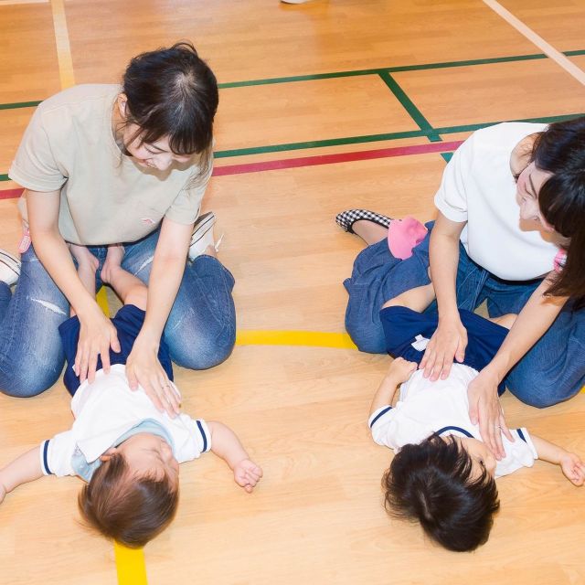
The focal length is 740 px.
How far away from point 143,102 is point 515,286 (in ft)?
4.11

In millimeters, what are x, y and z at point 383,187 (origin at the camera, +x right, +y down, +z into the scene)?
(359, -413, 2906)

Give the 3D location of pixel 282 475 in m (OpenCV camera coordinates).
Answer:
(-0.03, 0.49, 1.96)

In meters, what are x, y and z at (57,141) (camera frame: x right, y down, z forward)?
(-0.59, -0.38, 1.86)

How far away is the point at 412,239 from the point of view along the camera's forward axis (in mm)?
2424

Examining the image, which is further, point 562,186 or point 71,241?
point 71,241

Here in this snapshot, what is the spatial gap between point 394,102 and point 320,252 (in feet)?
3.72

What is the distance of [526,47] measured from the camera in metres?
3.87

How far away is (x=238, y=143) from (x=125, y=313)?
126cm

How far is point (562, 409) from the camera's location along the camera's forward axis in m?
2.16

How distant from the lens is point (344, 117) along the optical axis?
130 inches

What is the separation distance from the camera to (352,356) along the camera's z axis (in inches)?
89.9

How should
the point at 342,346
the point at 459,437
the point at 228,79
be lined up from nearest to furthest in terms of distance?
the point at 459,437 → the point at 342,346 → the point at 228,79

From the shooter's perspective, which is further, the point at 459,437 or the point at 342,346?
the point at 342,346

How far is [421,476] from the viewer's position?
5.62ft

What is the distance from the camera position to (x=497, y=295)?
2.30m

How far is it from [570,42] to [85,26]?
102 inches

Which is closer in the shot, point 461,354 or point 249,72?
point 461,354

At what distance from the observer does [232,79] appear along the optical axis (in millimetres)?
3541

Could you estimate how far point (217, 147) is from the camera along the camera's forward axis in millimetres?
3104

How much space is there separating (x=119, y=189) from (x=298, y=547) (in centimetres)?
104

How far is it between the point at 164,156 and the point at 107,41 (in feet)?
7.89

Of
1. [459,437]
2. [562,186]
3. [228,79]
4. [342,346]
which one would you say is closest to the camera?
[562,186]
